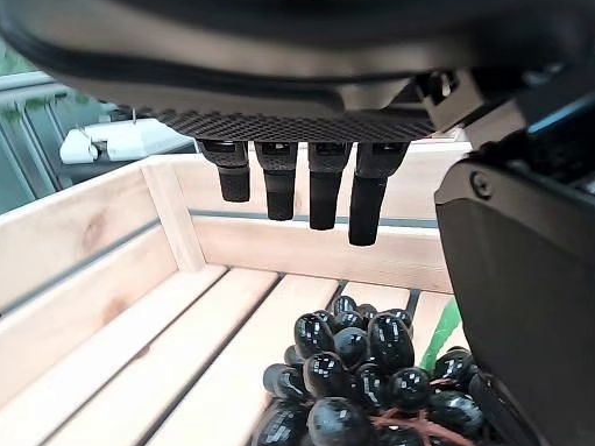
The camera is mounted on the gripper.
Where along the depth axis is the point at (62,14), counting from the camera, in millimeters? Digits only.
52
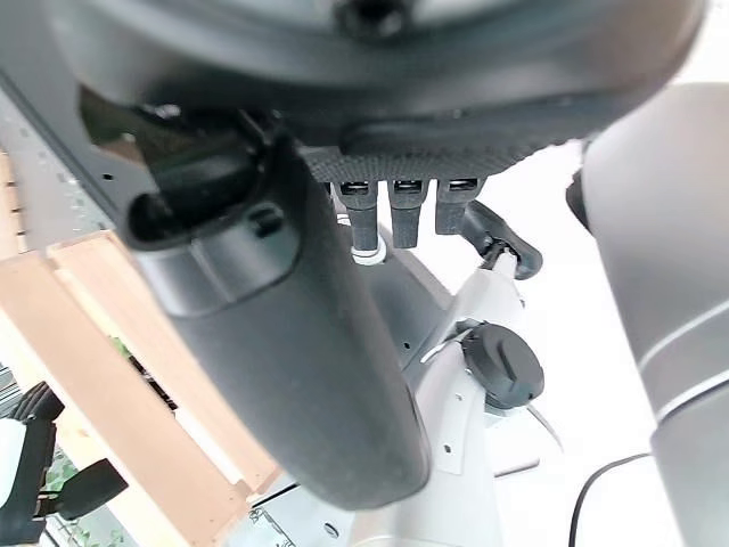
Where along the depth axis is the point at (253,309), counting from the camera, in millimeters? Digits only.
63
